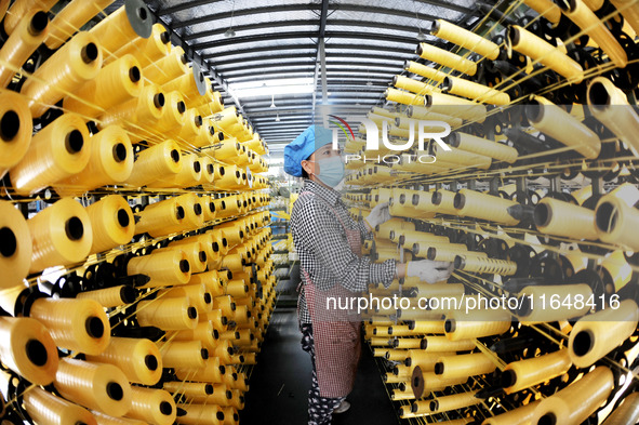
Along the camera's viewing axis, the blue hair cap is 186 centimeters out.
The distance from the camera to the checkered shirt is 156 centimeters.
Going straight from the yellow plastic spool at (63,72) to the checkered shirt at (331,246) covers 107 centimeters.
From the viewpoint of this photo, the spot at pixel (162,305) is 138 centimeters away.
